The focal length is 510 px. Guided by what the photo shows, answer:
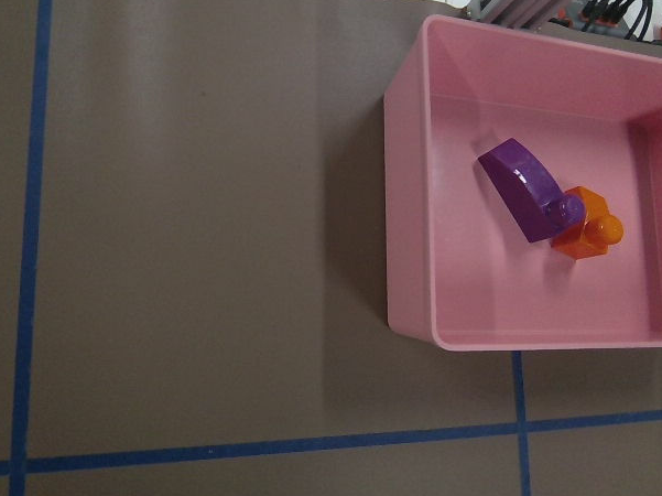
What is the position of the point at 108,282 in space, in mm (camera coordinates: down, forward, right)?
(26, 381, -164)

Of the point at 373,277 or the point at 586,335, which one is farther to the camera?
the point at 586,335

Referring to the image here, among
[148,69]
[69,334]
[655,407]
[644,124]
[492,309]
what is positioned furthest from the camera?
[644,124]

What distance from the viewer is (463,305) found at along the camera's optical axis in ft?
1.49

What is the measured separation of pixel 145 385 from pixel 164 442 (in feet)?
0.14

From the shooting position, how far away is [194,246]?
402 millimetres

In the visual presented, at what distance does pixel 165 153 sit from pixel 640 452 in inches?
20.22

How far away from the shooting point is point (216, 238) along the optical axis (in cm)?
40.7

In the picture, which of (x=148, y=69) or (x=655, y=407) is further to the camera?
(x=655, y=407)

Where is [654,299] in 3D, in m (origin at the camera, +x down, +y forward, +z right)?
(0.052, 0.512, 0.329)

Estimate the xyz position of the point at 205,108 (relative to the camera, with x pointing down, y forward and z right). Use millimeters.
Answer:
(-113, 420, -102)

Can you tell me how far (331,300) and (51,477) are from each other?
235mm

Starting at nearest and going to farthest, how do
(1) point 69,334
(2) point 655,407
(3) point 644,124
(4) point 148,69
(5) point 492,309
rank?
1. (1) point 69,334
2. (4) point 148,69
3. (5) point 492,309
4. (2) point 655,407
5. (3) point 644,124

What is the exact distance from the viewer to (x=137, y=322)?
382 mm

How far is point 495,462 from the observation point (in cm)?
44.3

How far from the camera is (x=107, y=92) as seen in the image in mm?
401

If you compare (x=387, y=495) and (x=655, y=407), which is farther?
(x=655, y=407)

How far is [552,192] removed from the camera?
44.7 cm

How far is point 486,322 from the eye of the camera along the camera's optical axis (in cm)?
45.8

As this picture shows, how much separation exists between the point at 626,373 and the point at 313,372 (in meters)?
0.31

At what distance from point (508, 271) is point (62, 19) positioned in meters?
0.43

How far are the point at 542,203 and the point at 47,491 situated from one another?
0.44 m

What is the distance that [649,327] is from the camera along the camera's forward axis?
0.51 meters
